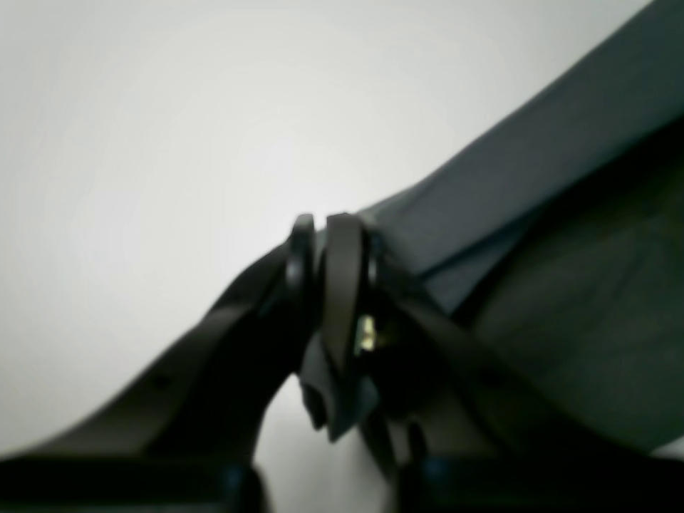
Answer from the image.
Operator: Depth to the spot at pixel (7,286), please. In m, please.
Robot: About 0.288 metres
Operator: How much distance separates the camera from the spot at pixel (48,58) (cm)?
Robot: About 31.6 centimetres
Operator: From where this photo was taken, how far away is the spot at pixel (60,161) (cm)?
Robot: About 30.2 centimetres
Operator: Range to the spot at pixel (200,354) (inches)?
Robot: About 2.7 inches
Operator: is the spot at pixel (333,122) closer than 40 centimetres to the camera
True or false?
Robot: True
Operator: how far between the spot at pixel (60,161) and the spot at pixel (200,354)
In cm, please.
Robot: About 32.1 centimetres
